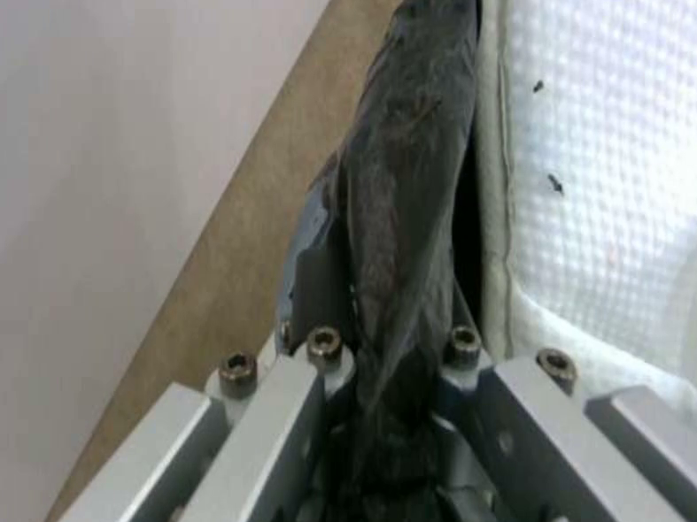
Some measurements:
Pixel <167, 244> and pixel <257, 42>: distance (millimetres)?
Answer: 216
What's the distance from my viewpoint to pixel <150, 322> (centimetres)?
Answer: 50.6
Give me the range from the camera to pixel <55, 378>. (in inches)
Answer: 15.4
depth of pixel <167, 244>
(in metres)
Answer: 0.488
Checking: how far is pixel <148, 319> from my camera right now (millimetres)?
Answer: 501
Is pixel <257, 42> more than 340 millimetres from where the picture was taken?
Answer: yes
